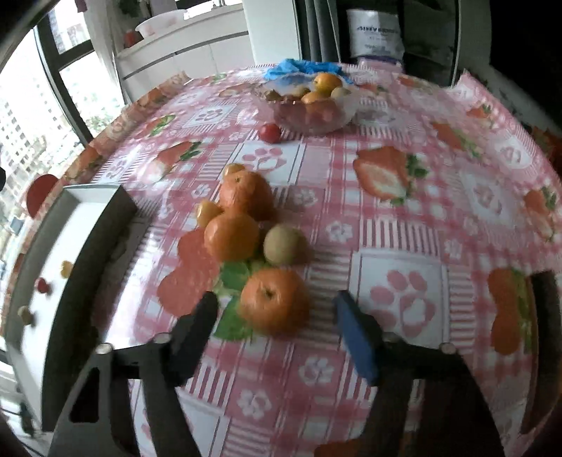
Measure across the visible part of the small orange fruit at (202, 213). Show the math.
Physical span ≈ 1.9 cm
Opposite edges: (196, 220), (215, 203)
Span in the image = √((215 - 196)² + (220 - 203)²) = 25 px
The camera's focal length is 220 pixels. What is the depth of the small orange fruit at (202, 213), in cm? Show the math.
Distance = focal length × physical span / span in the image = 220 × 1.9 / 25 = 16.7 cm
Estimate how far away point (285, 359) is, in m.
0.11
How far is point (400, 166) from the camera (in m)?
0.18
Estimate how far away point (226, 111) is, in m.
0.29
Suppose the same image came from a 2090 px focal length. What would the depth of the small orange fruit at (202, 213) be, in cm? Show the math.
Distance = focal length × physical span / span in the image = 2090 × 1.9 / 25 = 158.8 cm
